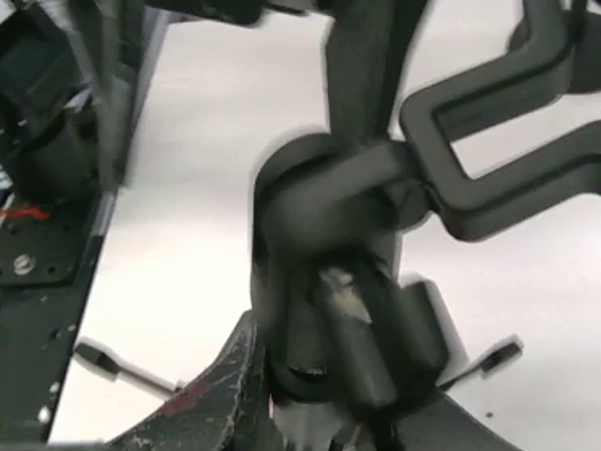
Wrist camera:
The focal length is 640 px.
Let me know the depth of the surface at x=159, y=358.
41.1 cm.
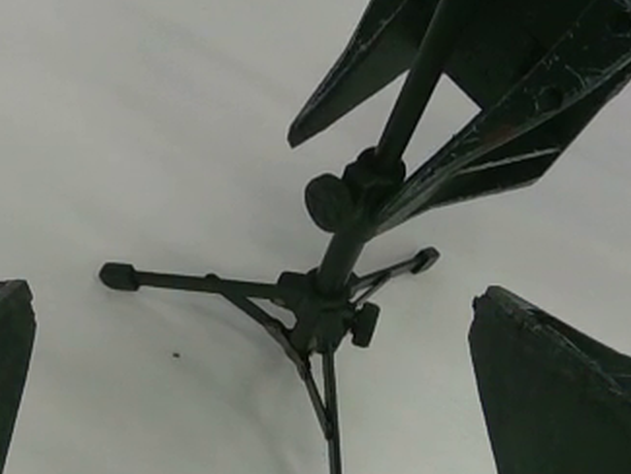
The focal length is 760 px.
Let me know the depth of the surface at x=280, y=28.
56.9 cm.
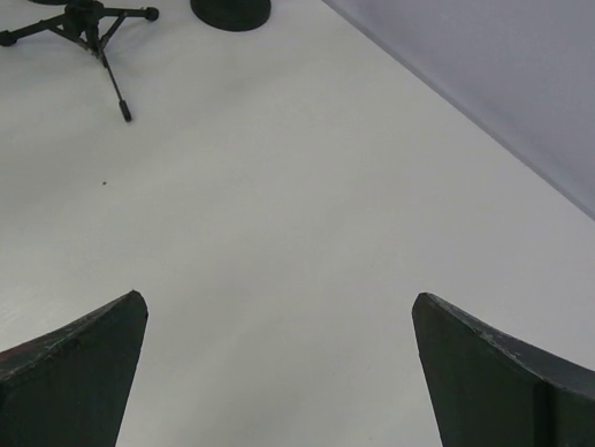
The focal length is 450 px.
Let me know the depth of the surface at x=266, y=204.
48.7 cm.
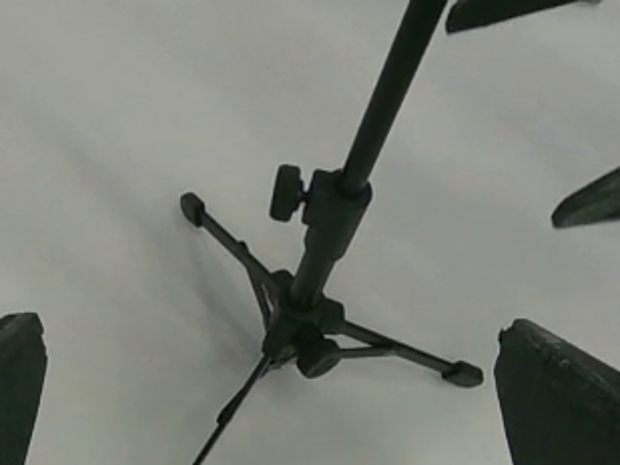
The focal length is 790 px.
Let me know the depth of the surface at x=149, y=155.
48.1 cm.
